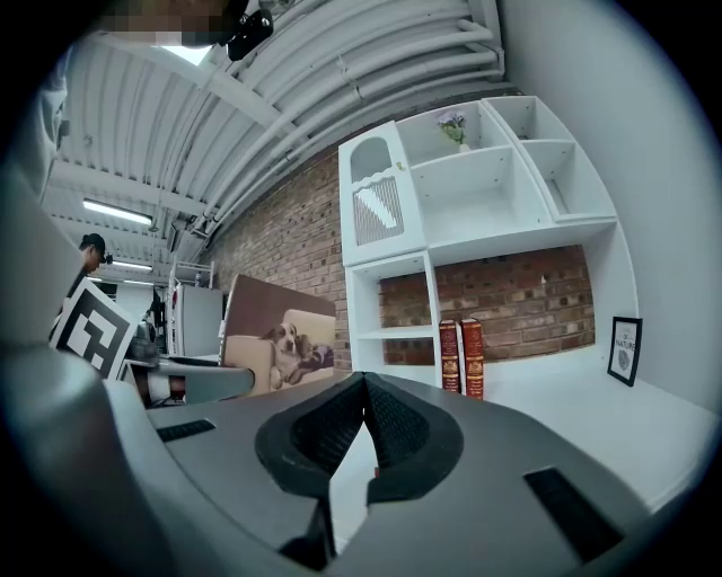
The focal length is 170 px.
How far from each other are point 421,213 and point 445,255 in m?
0.17

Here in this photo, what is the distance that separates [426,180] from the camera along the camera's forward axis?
0.59 m

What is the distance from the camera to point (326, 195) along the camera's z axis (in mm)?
1154

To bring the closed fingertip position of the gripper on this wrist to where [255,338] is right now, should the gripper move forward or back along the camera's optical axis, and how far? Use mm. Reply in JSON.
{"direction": "forward", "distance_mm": 67}

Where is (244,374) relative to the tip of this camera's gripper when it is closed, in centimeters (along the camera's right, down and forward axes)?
(-11.9, 3.7, 4.0)

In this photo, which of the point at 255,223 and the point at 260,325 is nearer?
the point at 260,325

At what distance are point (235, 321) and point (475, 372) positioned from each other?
22.34 inches

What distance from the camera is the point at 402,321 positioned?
805mm

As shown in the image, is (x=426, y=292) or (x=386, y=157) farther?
(x=426, y=292)

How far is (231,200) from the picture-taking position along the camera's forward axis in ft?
5.26

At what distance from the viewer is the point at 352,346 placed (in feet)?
1.88

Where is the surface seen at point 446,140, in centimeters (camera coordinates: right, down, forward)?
(39.6, -72.1, 61.7)

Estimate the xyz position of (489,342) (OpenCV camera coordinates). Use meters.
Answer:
(0.532, 0.224, 0.613)

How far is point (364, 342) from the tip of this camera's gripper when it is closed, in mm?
525

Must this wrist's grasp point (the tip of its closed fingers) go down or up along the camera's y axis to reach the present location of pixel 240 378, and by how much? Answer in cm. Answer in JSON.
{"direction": "down", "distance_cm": 3.9}

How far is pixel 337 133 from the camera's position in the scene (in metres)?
1.15

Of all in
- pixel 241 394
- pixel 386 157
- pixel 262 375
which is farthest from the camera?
pixel 386 157

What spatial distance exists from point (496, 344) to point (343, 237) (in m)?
0.77

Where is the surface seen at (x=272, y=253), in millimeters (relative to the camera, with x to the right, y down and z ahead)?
(-815, -325, 1392)

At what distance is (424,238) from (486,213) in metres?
0.41

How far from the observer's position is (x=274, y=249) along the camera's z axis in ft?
4.52

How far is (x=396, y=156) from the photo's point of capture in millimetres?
549

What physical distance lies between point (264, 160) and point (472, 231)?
1788mm

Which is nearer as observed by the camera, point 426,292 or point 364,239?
point 364,239

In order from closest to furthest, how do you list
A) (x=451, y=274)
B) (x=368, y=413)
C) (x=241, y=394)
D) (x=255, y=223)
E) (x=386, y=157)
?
(x=368, y=413) → (x=241, y=394) → (x=386, y=157) → (x=451, y=274) → (x=255, y=223)

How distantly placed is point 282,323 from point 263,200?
2.07m

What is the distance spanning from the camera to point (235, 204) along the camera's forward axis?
166.1 cm
